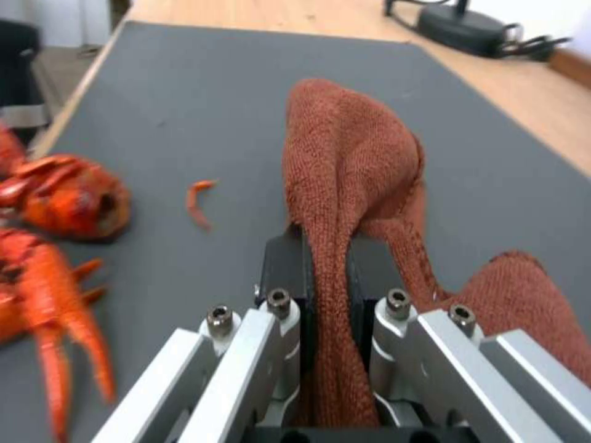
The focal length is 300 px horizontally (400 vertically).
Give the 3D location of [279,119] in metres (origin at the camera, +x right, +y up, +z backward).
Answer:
(-0.013, 0.065, -0.249)

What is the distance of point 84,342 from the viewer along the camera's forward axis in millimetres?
113

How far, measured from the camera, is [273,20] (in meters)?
0.434

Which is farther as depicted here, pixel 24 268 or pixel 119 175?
pixel 119 175

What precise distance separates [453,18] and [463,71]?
12.5 centimetres

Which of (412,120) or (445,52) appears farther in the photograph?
(445,52)

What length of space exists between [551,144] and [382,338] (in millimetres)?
314

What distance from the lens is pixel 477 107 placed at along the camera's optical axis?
31.9cm

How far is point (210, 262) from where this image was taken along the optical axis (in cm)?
14.7

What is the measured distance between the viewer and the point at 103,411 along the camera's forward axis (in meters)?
0.103

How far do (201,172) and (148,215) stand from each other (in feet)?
0.133

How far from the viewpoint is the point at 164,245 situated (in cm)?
15.1

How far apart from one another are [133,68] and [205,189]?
16.4 cm

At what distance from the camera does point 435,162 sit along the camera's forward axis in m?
0.236

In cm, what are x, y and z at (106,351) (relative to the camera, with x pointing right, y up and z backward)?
(-7.3, -3.7, -11.5)

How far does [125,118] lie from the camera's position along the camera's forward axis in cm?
22.1

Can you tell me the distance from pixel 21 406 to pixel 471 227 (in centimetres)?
22.8

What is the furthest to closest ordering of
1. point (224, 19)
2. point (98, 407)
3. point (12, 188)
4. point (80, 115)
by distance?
point (224, 19) → point (80, 115) → point (12, 188) → point (98, 407)

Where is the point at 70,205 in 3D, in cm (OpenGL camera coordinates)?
(-10.6, 0.6, -14.0)

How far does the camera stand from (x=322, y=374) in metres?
0.098

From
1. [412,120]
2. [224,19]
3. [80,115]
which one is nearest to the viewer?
[80,115]

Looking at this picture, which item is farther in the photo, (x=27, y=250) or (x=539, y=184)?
(x=539, y=184)

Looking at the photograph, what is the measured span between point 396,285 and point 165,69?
0.889ft
